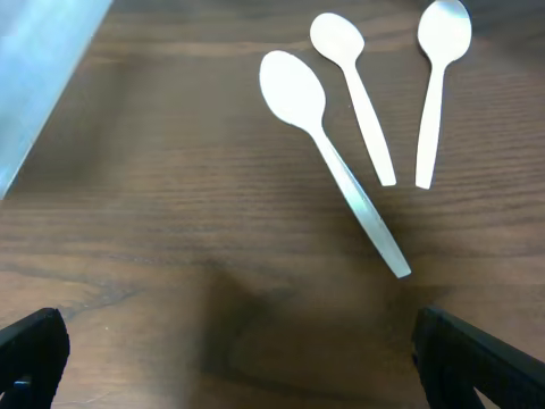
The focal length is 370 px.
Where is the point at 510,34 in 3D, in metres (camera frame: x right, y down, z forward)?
(0.178, -0.128, 0.296)

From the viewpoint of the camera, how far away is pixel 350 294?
191 millimetres

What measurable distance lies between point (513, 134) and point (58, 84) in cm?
31.5

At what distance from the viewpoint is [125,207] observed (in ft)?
0.691

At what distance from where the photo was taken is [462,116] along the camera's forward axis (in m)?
0.253

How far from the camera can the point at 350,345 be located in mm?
179

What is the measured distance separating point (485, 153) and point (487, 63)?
0.086m

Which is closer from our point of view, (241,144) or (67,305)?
(67,305)

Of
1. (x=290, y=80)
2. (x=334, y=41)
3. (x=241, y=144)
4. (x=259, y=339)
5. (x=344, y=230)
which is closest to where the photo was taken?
(x=259, y=339)

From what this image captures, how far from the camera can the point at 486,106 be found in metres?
0.258

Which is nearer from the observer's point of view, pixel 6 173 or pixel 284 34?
pixel 6 173

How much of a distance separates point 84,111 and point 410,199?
222 mm

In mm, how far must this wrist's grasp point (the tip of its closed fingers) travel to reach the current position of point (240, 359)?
88

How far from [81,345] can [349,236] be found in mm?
149

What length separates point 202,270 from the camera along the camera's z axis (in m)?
0.193

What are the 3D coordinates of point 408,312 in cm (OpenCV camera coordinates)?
(6.6, 5.3, 18.7)

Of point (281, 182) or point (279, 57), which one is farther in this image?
point (279, 57)

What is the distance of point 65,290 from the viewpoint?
18.5 centimetres

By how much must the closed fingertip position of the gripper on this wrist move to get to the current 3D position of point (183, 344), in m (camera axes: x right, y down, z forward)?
(-0.033, 0.034, 0.081)

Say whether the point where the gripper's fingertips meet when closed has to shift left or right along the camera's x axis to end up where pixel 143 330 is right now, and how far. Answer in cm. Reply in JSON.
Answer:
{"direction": "left", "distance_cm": 5.4}

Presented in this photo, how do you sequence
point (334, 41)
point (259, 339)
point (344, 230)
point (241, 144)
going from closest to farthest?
point (259, 339) → point (344, 230) → point (241, 144) → point (334, 41)

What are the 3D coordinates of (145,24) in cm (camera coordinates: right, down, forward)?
(-10.6, -15.1, 29.8)

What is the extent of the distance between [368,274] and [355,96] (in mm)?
128

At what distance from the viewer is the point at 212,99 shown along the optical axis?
0.256 m

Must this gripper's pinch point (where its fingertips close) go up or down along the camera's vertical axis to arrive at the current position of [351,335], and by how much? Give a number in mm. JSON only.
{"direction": "down", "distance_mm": 28}

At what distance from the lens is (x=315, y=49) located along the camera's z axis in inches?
11.16

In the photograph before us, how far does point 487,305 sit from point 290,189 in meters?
0.115
